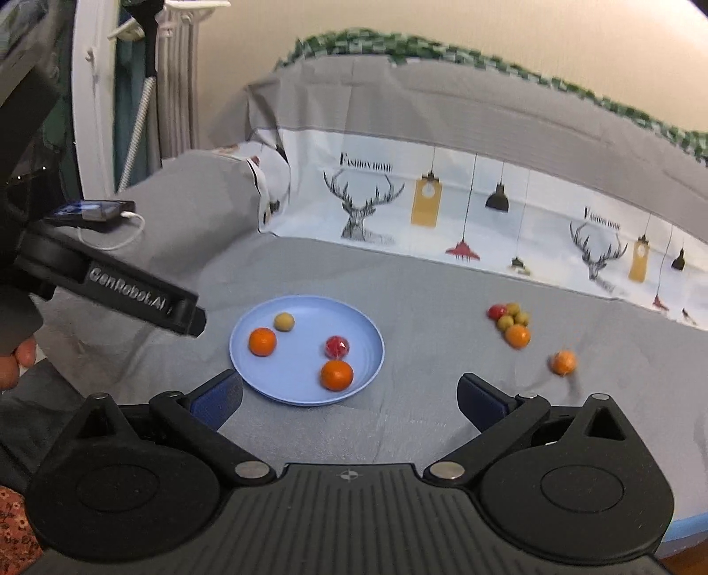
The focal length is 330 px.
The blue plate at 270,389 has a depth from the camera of 37.3 centimetres.
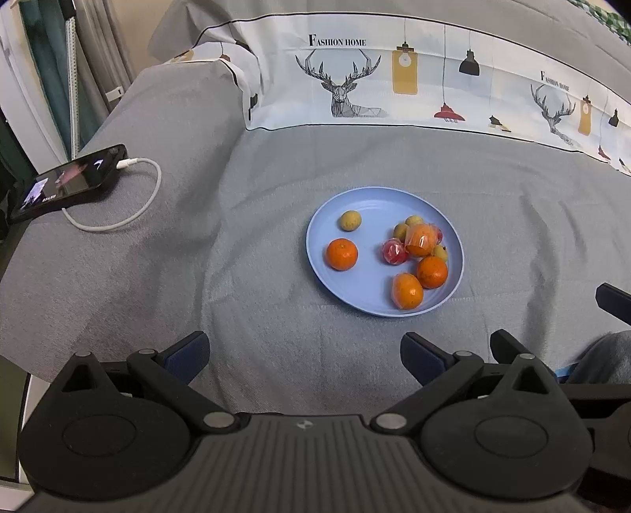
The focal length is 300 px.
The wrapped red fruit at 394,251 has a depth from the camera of 33.3 centimetres.
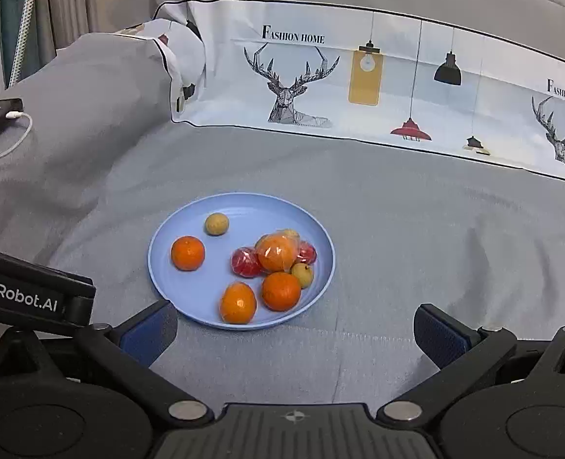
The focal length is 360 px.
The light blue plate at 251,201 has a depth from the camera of 45.4 centimetres.
